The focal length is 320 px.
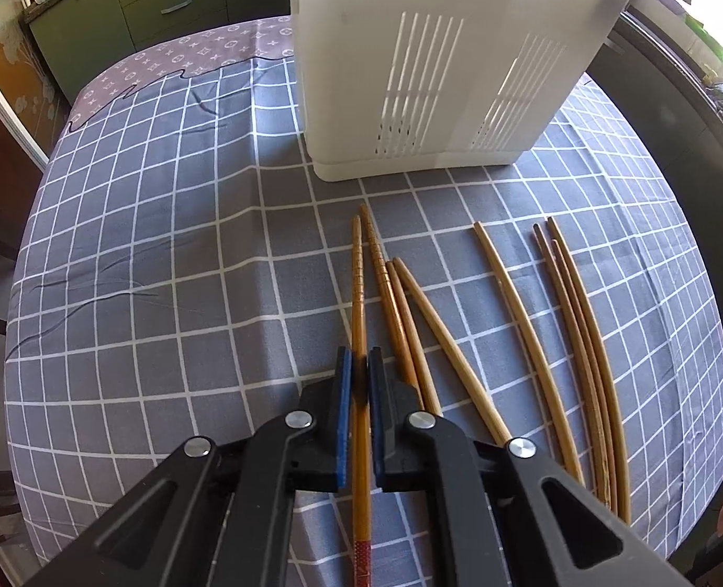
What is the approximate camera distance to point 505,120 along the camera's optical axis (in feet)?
0.439

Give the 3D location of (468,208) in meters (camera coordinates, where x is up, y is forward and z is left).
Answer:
(0.046, 0.164, -0.058)

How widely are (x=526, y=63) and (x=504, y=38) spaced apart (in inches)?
0.79

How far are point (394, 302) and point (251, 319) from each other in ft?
0.206

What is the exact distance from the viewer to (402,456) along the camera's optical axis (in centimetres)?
7.2

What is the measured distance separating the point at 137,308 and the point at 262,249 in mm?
71

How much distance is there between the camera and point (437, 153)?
0.500ft

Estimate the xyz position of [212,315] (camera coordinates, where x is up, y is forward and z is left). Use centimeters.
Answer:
(-1.0, 13.3, 6.7)

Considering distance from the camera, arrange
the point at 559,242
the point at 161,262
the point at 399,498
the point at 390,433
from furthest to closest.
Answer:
the point at 559,242 → the point at 161,262 → the point at 399,498 → the point at 390,433

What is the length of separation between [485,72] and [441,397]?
138 mm

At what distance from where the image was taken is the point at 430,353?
0.449 ft

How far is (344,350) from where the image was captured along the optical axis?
0.119m

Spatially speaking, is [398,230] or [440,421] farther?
[398,230]

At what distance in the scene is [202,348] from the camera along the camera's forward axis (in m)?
0.128

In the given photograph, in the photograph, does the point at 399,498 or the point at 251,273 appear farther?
the point at 251,273

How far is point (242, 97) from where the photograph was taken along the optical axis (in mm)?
179

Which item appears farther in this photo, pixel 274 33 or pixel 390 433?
pixel 274 33

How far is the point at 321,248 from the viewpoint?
0.486 feet

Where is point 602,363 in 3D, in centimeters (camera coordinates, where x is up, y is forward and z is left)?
(-4.0, 13.8, -13.2)

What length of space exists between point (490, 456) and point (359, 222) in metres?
0.118

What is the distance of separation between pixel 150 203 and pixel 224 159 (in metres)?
0.050

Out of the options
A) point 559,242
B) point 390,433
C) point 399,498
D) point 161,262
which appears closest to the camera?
point 390,433

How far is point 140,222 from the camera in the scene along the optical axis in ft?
0.473
